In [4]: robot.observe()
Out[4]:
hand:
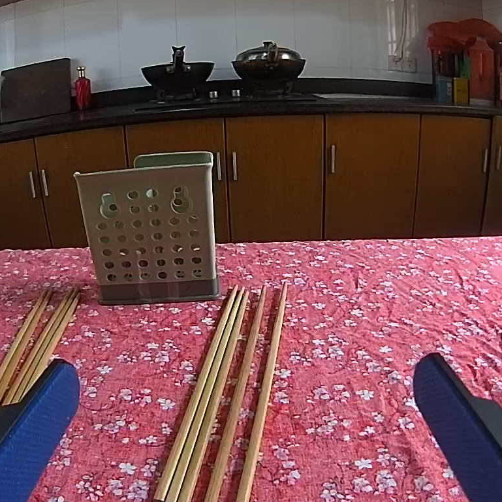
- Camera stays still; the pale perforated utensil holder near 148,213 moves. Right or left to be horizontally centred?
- right
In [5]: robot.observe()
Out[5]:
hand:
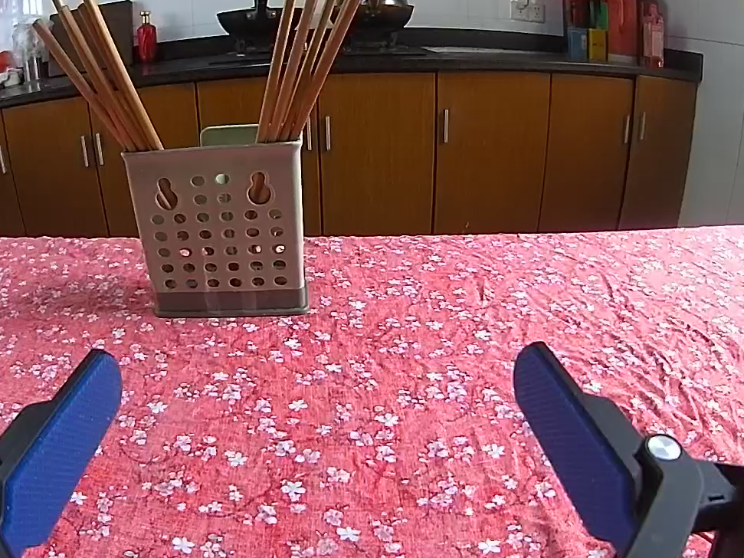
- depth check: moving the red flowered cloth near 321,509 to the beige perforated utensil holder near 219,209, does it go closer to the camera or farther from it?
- farther
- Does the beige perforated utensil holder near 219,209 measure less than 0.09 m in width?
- no
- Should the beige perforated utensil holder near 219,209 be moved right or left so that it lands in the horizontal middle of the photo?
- right
